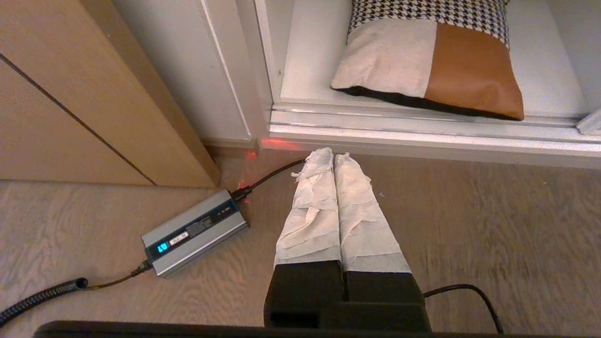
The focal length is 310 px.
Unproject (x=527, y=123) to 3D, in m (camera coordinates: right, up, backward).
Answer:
(0.553, 0.120, -0.730)

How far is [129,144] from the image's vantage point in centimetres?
56.0

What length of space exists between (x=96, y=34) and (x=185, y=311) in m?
0.545

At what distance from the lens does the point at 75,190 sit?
2.524 ft

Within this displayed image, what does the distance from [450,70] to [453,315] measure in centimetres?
51.7

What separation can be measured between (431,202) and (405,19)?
17.09 inches

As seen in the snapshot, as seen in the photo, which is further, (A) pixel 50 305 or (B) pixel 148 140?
(A) pixel 50 305

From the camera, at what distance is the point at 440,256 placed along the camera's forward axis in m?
0.678

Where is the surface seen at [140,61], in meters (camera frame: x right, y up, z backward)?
(-0.210, 0.149, -0.403)

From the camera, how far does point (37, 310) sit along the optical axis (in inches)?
25.89

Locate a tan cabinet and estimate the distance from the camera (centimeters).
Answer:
(71, 94), 43.4 centimeters

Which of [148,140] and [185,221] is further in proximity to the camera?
[185,221]

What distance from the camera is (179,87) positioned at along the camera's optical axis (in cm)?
57.8

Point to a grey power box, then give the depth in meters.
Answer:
(194, 233), 0.661 meters

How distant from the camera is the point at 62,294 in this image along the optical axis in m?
0.643

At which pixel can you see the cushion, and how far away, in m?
(432,65), 0.657 m

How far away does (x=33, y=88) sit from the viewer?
42.8 centimetres

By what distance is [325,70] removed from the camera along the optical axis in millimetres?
819
